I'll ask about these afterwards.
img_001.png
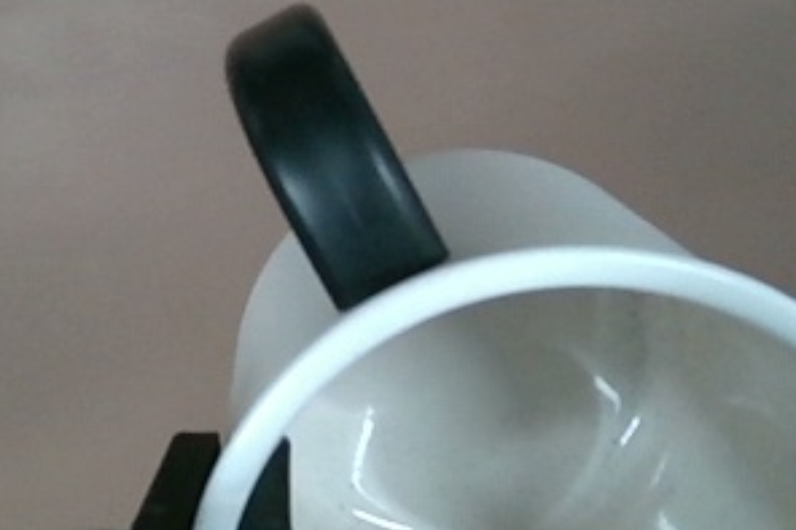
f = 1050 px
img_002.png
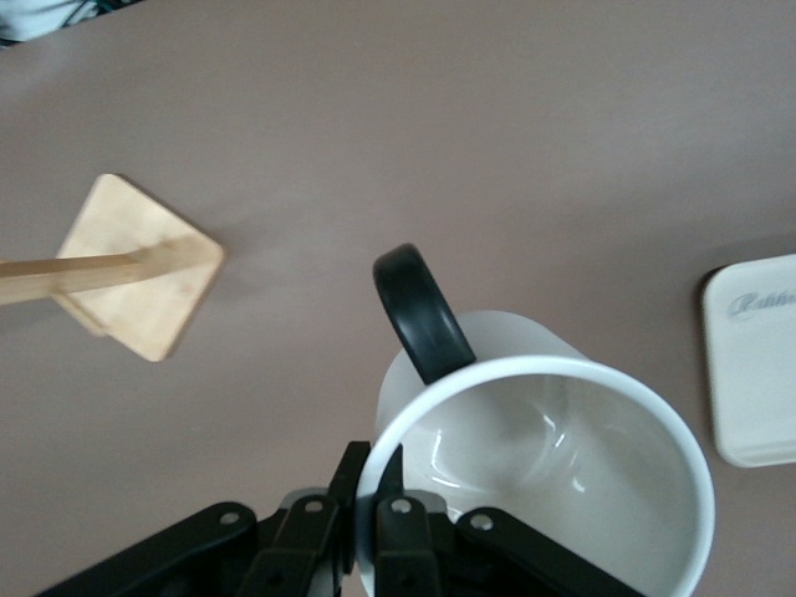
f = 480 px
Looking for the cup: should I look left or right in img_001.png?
Right.
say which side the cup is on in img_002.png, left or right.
Right.
